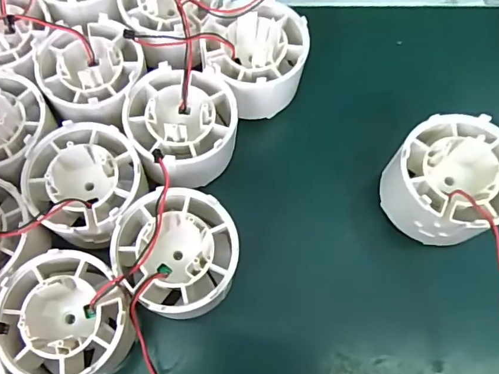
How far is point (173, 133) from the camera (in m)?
0.199
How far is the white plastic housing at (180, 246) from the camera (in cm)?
19.9
